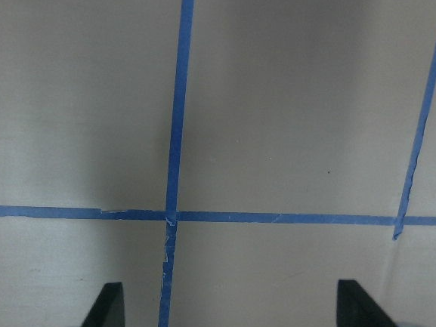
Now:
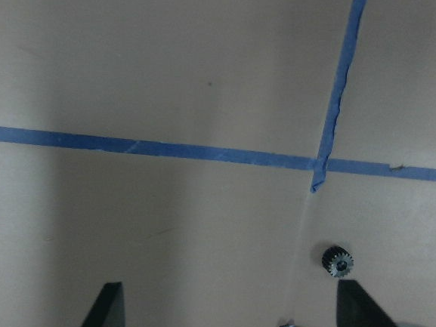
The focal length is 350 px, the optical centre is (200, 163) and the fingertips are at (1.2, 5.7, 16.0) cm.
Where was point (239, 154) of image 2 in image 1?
[346, 218]
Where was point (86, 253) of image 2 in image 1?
[243, 294]
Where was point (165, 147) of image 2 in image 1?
[298, 217]
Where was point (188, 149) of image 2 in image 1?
[313, 217]
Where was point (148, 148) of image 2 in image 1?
[287, 218]
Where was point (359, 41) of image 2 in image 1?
[424, 137]
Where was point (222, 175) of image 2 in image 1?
[334, 233]
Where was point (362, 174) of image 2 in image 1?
[427, 225]
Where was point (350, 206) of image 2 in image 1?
[419, 248]
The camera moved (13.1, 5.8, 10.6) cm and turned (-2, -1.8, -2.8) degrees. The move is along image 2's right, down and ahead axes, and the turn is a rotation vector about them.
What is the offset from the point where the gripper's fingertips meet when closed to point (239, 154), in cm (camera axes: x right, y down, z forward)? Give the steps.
Same point in image 1: (346, 218)
Lens distortion: small
Without the rotation = (346, 218) rotated by (2, 1.8, 2.8) degrees = (356, 214)
Parallax in x = 356 - 239 = 117 px
Pixels from centre = 356 - 200 = 156 px
Depth = (focal length * move right - pixels from centre * move ahead) / parallax = (350 * 13.1 - 156 * 10.6) / 117 = (4585 - 1653.6) / 117 = 2931.4 / 117 = 25.1 cm
Right of the camera = (x - centre x) * depth / focal length = (239 - 200) * 25.1 / 350 = 2.8 cm
Down from the camera = (y - centre y) * depth / focal length = (154 - 163) * 25.1 / 350 = -0.6 cm
From the fingertips = (right, down, depth) - fingertips = (2.8, -0.6, 25.1) - (1.2, 5.7, 16.0) = (1.6, -6.3, 9.1) cm
Between the fingers? no
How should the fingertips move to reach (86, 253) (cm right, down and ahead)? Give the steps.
Same point in image 1: (243, 294)
Lens distortion: small
Without the rotation = (243, 294) rotated by (2, 1.8, 2.8) degrees = (247, 283)
Parallax in x = 247 - 86 = 161 px
Pixels from centre = 247 - 200 = 47 px
Depth = (focal length * move right - pixels from centre * move ahead) / parallax = (350 * 13.1 - 47 * 10.6) / 161 = (4585 - 498.2) / 161 = 4086.8 / 161 = 25.4 cm
Right of the camera = (x - centre x) * depth / focal length = (86 - 200) * 25.4 / 350 = -8.3 cm
Down from the camera = (y - centre y) * depth / focal length = (253 - 163) * 25.4 / 350 = 6.5 cm
From the fingertips = (right, down, depth) - fingertips = (-8.3, 6.5, 25.4) - (1.2, 5.7, 16.0) = (-9.5, 0.8, 9.4) cm
Between the fingers? no
